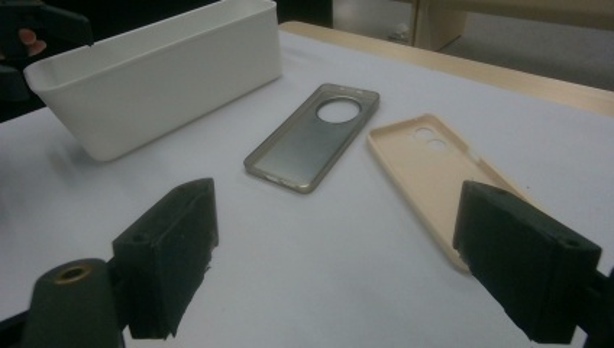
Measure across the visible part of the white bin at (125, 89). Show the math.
Real size ≈ 25.8 cm
Opposite edges: (57, 116), (278, 43)
Size in pixels = √((278 − 57)² + (116 − 43)²) = 233 px
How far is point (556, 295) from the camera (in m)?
0.06
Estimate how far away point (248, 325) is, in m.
0.20
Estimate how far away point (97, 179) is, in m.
0.33
